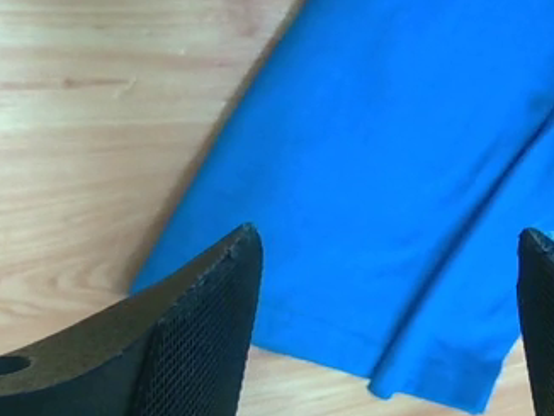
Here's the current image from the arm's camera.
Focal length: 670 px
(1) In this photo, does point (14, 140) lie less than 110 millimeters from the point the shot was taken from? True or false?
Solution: False.
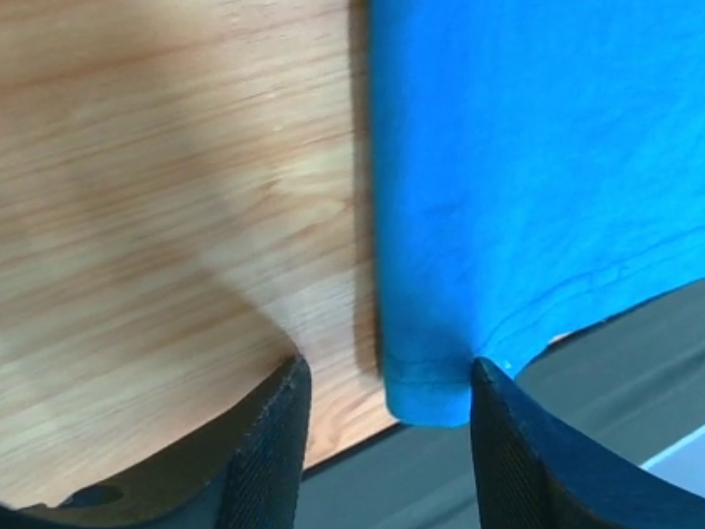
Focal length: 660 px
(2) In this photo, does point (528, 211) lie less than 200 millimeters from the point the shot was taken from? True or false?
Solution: True.
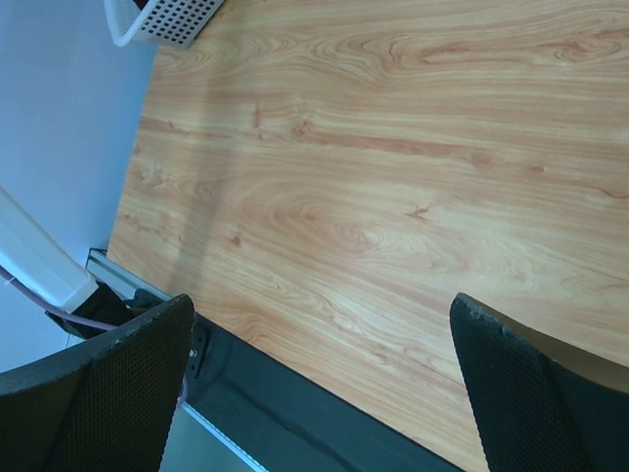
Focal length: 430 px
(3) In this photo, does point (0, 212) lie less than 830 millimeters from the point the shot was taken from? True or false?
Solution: True.
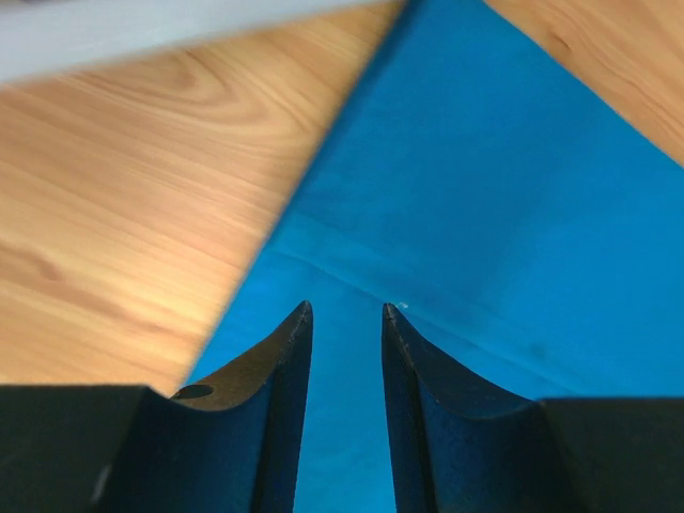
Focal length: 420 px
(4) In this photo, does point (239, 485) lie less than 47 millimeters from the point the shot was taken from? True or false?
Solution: False.
